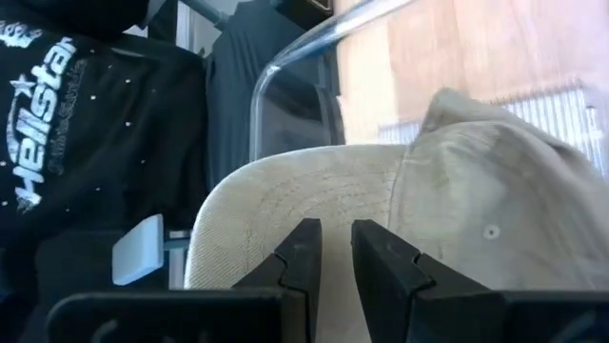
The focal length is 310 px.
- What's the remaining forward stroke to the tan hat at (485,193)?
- The gripper's remaining advance to be level with the tan hat at (485,193) is 2.7cm.
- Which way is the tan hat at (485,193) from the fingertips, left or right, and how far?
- For the fingers to line up with the tan hat at (485,193), the hand should shift 6.7cm right.
